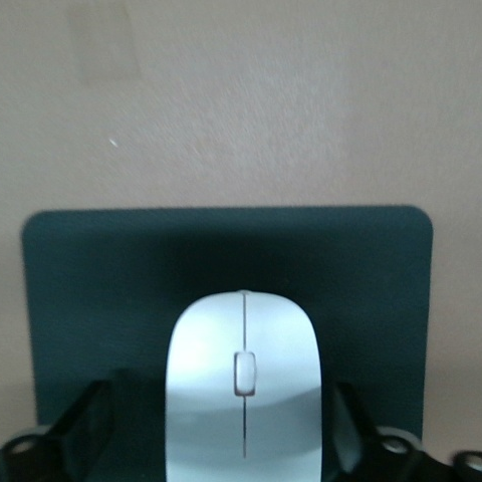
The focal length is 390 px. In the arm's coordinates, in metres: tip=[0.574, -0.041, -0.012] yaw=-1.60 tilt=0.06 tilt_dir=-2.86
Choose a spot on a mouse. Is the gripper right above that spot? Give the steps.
Mouse: pixel (242, 364)
Where the gripper would land: (222, 392)
Error right in the picture ~ 0.008 m
Error up in the picture ~ 0.021 m
Picture right, in the arm's axes = (cos(yaw), sin(yaw)) = (cos(-1.60), sin(-1.60)) = (-0.029, -1.000)
Picture up, in the arm's axes = (-sin(yaw), cos(yaw)) = (1.000, -0.029)
Move = error right * picture right + error up * picture up = 0.008 * (-0.029, -1.000) + 0.021 * (1.000, -0.029) = (0.021, -0.009) m
Target = tip + move = (0.574, -0.041) + (0.021, -0.009) = (0.595, -0.050) m
Length of the move = sqrt(0.021**2 + (-0.009)**2) = 0.023 m
Lined up (within 0.02 m)? 0.023 >= 0.02, so no
